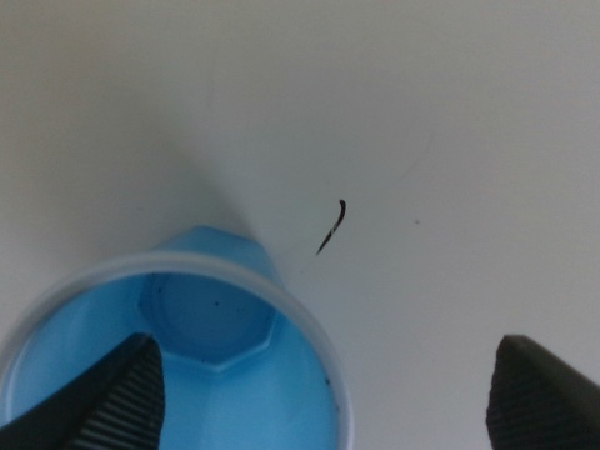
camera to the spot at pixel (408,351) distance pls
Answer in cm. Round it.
20

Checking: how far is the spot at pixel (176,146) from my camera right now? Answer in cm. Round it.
18

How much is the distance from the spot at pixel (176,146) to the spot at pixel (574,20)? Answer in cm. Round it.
13

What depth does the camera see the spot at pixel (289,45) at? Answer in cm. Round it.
18

